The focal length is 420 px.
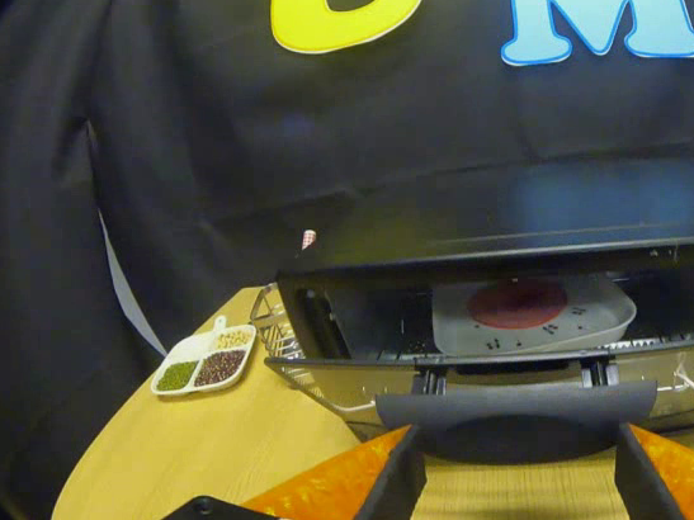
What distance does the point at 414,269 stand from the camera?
18.9 centimetres

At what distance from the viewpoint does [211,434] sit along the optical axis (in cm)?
37.9

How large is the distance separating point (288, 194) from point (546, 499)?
0.704 meters

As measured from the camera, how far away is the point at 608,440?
0.389 ft

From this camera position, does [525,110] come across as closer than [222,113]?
Yes

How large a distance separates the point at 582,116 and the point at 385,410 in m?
0.653

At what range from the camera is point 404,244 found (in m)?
0.212

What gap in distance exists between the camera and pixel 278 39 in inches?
27.05

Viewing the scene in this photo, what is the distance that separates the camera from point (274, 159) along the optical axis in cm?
77.1

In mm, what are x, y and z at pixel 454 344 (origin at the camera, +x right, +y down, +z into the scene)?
(71, 66, 269)

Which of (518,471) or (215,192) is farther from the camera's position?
(215,192)

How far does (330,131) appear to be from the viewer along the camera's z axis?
72.2 centimetres

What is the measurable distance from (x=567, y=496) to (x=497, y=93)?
0.656 meters

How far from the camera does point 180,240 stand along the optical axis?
2.962 feet

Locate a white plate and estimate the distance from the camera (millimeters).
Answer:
(594, 322), 241 millimeters

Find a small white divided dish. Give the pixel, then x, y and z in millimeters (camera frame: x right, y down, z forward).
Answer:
(204, 363), at (-195, 141, 504)

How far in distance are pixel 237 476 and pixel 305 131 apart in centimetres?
62.9

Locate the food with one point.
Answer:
[518, 305]

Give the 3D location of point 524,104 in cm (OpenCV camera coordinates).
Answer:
(27.0, -30.3, 60.2)

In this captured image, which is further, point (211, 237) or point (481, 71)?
point (211, 237)

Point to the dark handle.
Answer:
(515, 420)
